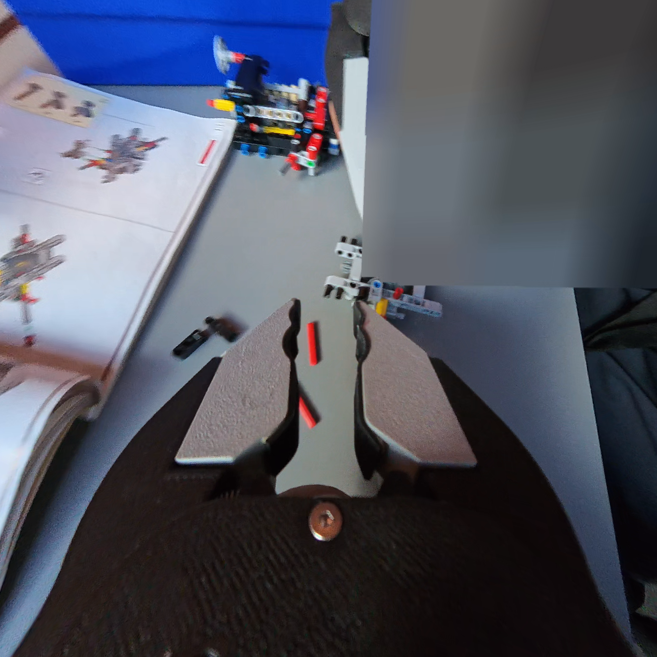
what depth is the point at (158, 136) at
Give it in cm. About 24.7 cm from the camera.
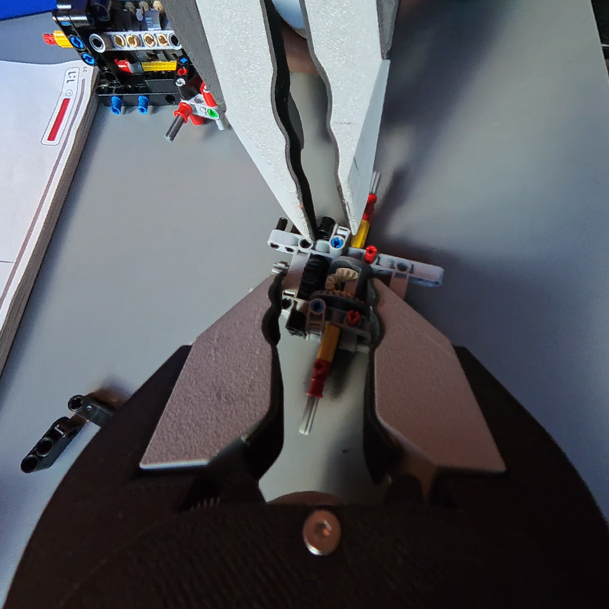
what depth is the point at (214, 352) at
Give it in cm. About 9.2 cm from the camera.
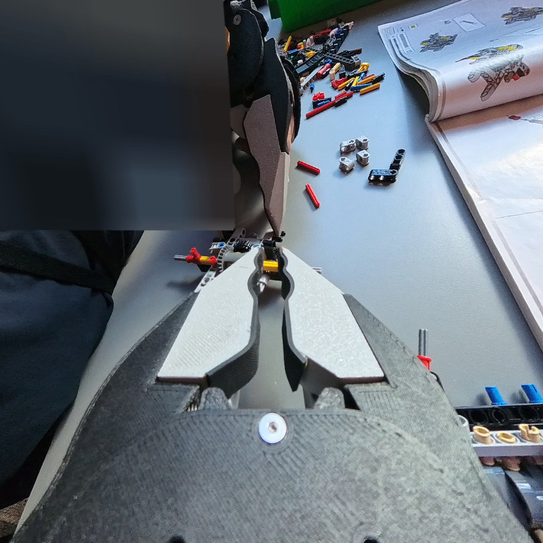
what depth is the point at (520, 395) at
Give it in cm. About 11.6 cm from the camera.
